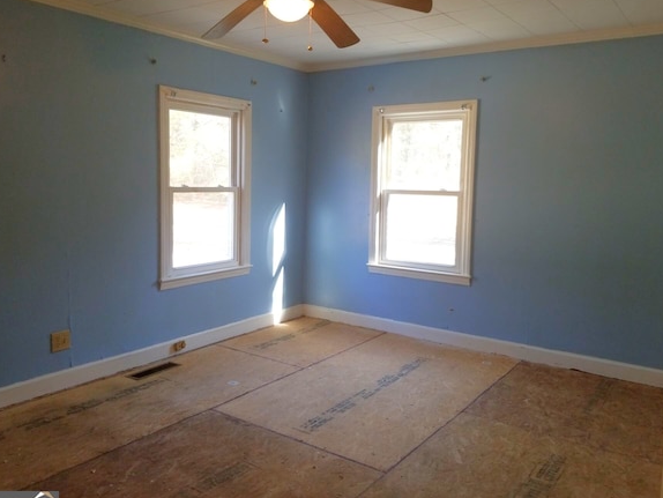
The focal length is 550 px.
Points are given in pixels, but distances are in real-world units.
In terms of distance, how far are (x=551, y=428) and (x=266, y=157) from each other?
127 inches

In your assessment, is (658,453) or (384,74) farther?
(384,74)

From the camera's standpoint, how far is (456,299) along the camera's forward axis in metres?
4.71

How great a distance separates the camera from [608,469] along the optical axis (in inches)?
110

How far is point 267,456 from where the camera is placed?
288 cm

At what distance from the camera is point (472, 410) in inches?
137

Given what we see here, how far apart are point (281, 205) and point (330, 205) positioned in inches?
19.3

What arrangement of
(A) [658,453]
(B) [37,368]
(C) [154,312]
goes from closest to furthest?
(A) [658,453], (B) [37,368], (C) [154,312]

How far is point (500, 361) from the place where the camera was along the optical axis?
439cm

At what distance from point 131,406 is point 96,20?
2.52 metres

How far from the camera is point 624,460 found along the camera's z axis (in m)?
2.88

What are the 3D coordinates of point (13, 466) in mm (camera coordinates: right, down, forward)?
(-1563, 1067, 2738)

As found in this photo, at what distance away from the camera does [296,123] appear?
5314 mm

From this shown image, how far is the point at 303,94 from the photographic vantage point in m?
5.36

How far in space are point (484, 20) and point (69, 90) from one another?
2.76 m

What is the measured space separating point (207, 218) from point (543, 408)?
2.95 meters

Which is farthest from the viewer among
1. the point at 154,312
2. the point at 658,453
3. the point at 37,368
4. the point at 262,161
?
the point at 262,161

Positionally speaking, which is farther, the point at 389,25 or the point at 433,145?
the point at 433,145

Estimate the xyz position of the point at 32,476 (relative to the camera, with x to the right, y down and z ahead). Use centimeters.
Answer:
(-142, 108, 265)

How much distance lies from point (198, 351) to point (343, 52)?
281 cm

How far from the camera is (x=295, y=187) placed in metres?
5.39

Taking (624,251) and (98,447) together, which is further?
(624,251)

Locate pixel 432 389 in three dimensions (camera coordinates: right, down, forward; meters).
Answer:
(0.71, 0.98, 3.80)
